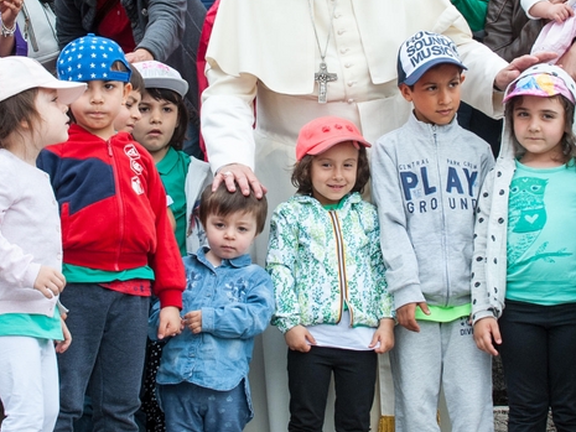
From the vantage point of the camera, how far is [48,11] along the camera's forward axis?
1536 centimetres

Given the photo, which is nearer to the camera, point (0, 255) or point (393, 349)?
point (0, 255)

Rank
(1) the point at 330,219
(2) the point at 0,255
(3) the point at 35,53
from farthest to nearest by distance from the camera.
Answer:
(3) the point at 35,53
(1) the point at 330,219
(2) the point at 0,255

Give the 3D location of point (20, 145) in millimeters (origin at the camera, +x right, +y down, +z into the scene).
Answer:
(-960, -253, 10735)

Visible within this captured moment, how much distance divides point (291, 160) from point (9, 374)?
8.62 feet

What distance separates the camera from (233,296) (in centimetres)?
1169

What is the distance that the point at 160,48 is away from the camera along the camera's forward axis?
44.4 feet

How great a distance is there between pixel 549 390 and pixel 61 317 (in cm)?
209

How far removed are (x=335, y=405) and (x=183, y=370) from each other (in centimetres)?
74

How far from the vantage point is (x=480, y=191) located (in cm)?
1213

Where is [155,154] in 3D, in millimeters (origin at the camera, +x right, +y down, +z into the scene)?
(-570, -266, 12870)

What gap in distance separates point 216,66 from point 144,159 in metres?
1.18

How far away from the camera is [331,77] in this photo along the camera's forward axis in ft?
41.1

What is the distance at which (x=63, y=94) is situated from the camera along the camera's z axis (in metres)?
10.9

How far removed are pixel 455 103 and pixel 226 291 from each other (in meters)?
1.25

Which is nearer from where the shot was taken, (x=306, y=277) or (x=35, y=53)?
(x=306, y=277)

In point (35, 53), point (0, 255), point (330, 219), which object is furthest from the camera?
point (35, 53)

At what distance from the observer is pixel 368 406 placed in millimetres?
11844

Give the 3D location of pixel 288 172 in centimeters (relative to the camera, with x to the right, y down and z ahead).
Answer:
(0, -18, 1260)

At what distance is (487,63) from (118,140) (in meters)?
1.77

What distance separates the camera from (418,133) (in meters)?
12.2

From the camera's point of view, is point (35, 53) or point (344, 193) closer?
point (344, 193)

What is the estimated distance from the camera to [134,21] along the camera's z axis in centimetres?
1450
